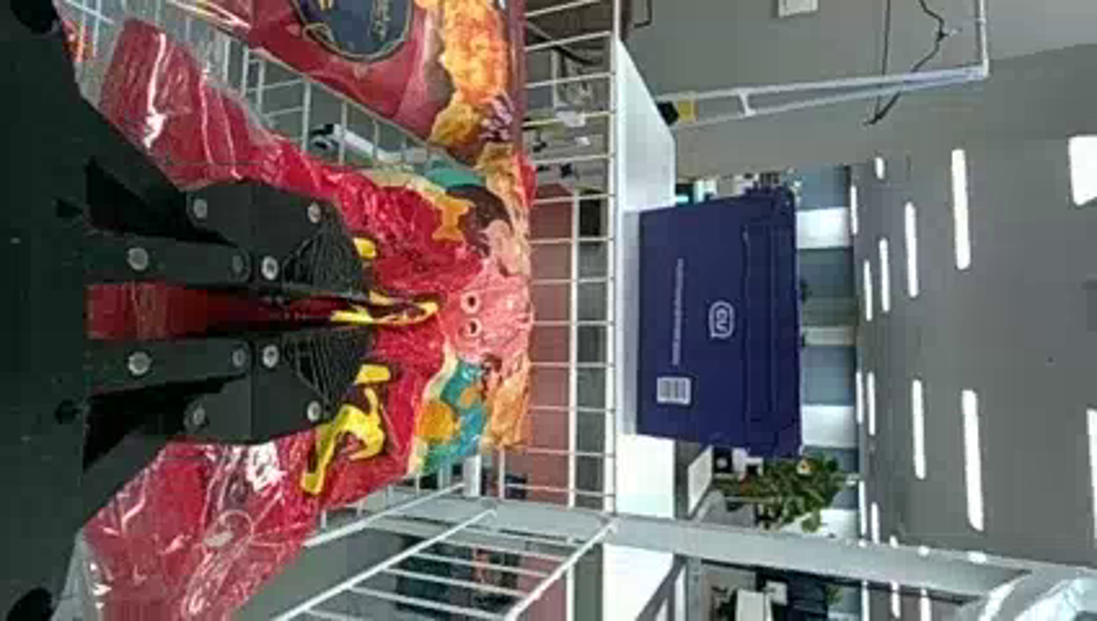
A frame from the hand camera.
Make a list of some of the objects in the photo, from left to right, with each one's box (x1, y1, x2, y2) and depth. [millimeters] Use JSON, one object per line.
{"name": "dark blue box", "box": [636, 189, 802, 458], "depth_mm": 1135}
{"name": "green potted plant", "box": [714, 458, 846, 533], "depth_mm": 7986}

